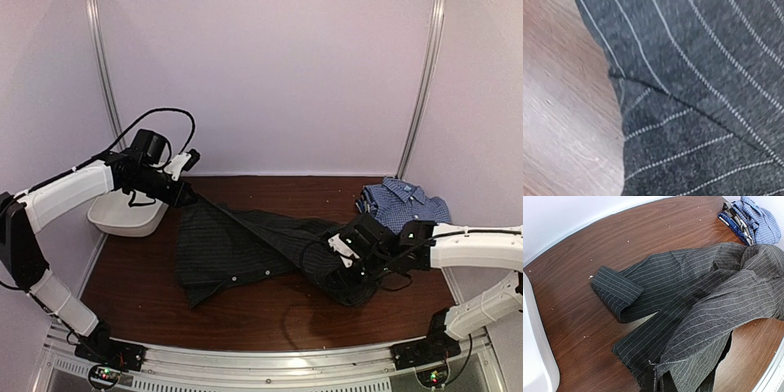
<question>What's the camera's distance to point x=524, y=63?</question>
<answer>It's 19.6 centimetres away.</answer>
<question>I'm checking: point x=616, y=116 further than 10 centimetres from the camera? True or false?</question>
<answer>true</answer>
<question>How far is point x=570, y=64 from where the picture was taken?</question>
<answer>It's about 19.1 centimetres away.</answer>
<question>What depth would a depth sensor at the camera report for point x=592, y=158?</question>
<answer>The camera is 18.9 centimetres from point x=592, y=158.</answer>
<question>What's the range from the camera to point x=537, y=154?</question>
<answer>Its depth is about 19.4 centimetres.</answer>
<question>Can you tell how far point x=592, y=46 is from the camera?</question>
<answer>It's 18.9 centimetres away.</answer>
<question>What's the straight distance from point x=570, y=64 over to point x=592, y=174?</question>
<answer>Around 7.5 centimetres.</answer>
